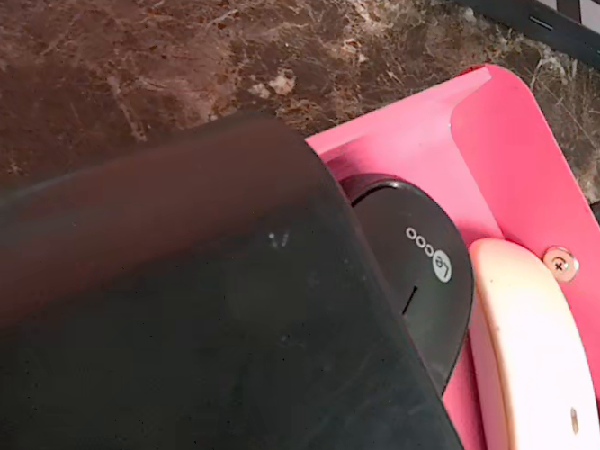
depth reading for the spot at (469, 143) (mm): 247
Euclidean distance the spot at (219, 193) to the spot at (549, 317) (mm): 140
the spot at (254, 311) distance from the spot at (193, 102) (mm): 230
